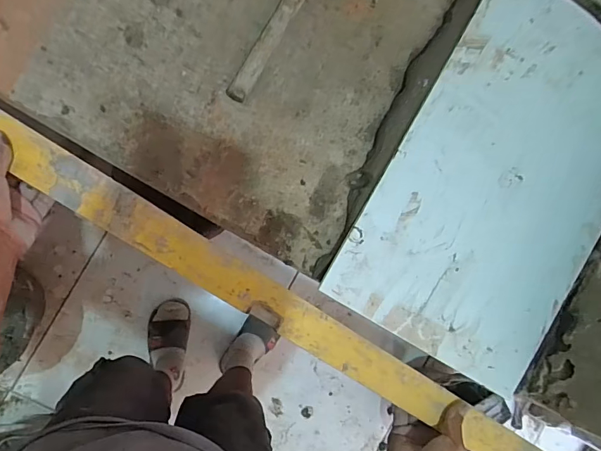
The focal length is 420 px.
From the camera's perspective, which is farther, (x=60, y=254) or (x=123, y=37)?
(x=60, y=254)

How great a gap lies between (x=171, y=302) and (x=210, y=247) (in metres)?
0.710

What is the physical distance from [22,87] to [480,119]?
53.5 cm

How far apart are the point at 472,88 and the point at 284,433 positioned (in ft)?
3.457

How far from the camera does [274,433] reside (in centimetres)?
119.4

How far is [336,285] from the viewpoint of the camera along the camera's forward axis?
0.505 m

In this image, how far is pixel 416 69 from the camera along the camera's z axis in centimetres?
55.7

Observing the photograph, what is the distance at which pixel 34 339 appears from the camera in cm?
107.2

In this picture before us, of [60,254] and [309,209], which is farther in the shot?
[60,254]

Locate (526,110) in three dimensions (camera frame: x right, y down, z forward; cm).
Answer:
(29.4, -14.7, 57.5)

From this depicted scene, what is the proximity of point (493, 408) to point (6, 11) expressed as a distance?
50.61 inches

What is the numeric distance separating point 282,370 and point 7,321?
0.699 meters

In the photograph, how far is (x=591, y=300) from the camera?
55.4 centimetres

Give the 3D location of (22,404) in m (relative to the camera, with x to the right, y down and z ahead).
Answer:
(-0.730, 0.470, 1.055)

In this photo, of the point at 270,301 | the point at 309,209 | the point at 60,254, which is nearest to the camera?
the point at 270,301

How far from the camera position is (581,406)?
0.491 metres

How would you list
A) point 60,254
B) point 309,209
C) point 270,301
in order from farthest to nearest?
point 60,254, point 309,209, point 270,301

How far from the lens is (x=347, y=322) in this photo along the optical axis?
49.28 inches

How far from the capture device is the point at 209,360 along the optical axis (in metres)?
1.165

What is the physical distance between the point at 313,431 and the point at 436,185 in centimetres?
96.6

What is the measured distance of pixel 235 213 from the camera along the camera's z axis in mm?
513

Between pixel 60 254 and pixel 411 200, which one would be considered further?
pixel 60 254

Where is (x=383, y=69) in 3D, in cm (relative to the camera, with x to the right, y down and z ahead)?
(10.4, -19.4, 56.2)
